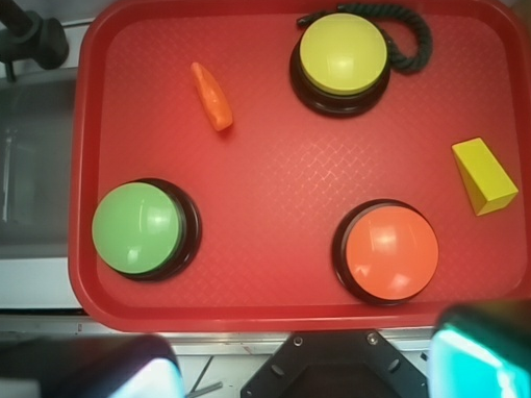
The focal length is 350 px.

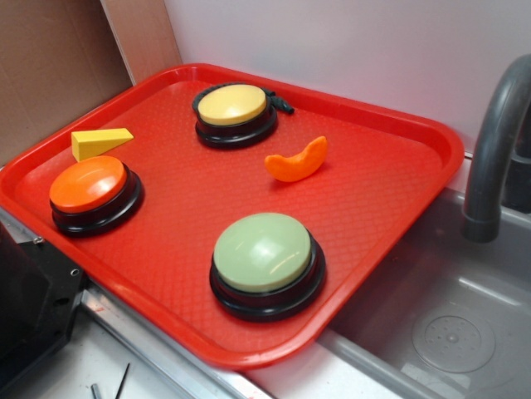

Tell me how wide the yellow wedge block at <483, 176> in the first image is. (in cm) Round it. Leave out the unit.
4
